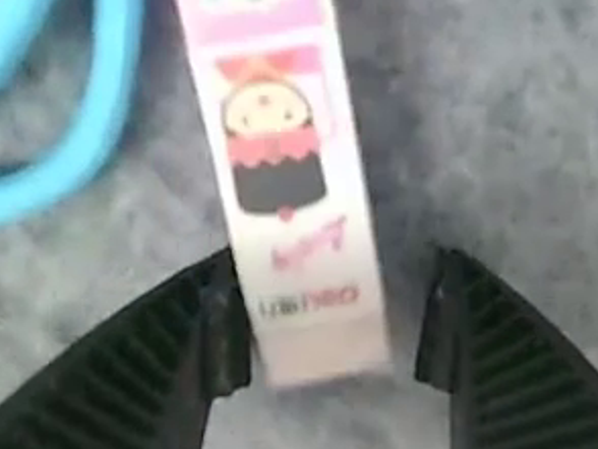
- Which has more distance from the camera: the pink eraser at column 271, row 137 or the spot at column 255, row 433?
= spot at column 255, row 433
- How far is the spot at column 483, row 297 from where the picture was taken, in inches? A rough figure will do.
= 5
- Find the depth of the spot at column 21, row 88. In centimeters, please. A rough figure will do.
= 11
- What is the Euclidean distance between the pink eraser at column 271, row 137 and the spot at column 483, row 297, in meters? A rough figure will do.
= 0.03
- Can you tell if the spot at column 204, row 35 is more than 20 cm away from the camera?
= Nope.
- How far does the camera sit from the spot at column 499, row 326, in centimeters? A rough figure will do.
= 11
